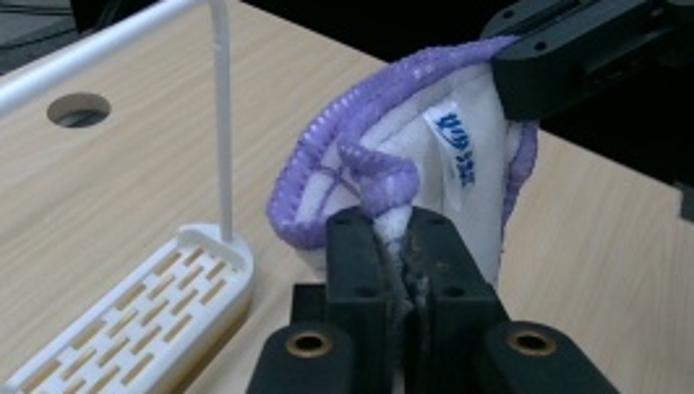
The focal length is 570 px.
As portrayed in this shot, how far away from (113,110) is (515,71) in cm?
40.6

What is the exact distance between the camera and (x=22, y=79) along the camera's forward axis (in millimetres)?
166

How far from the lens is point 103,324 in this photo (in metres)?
0.316

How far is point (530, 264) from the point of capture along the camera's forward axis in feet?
1.357

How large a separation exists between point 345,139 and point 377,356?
5.1 cm

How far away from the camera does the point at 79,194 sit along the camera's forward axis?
0.397 m

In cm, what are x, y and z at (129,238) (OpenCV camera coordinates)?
(-14.6, 2.8, 37.6)

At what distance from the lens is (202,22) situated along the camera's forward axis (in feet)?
1.945

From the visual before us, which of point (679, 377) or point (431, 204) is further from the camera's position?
point (679, 377)

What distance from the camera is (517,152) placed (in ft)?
0.527

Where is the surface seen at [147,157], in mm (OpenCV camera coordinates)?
(-154, -30, 435)

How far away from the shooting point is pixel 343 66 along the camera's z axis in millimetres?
571

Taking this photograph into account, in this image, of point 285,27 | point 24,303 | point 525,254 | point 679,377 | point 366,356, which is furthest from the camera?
point 285,27

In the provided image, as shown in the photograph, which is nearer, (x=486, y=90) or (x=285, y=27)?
(x=486, y=90)

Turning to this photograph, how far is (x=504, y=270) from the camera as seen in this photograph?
40.5cm

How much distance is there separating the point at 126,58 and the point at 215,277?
0.921 ft

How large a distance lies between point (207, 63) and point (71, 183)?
19.0cm

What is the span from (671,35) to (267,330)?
26.8 cm

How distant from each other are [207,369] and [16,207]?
0.601 ft

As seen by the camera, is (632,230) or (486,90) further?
(632,230)

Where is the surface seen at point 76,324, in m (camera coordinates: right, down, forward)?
(-0.150, 0.071, 0.310)

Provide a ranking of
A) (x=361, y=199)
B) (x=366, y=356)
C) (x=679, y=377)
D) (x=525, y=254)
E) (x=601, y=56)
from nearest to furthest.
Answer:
(x=366, y=356), (x=361, y=199), (x=601, y=56), (x=679, y=377), (x=525, y=254)

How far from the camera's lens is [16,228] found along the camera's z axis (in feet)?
1.209
